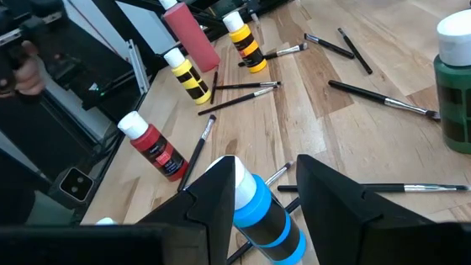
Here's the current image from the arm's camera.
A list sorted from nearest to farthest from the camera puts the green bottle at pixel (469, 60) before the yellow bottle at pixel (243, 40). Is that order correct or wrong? correct
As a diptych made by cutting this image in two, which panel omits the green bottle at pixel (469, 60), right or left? left
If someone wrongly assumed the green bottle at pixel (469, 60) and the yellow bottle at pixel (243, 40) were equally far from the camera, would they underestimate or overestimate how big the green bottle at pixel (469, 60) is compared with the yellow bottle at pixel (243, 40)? overestimate
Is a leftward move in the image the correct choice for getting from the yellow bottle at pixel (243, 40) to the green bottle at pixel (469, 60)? no
